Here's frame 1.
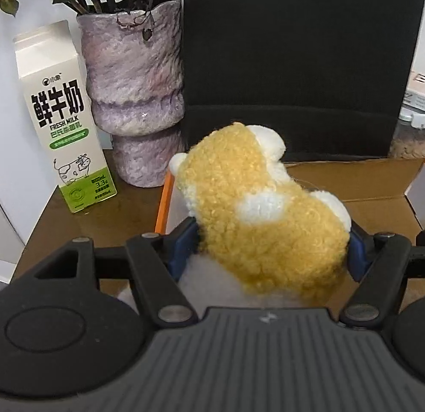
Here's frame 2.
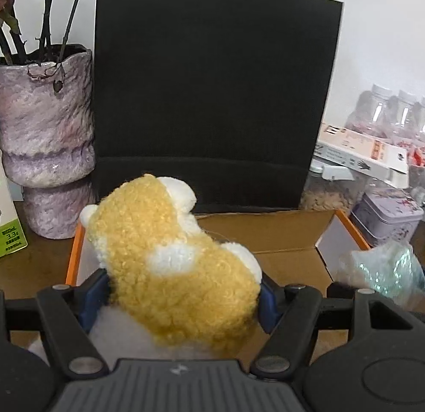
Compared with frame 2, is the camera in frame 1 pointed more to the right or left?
left

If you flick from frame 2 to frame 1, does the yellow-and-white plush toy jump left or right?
right

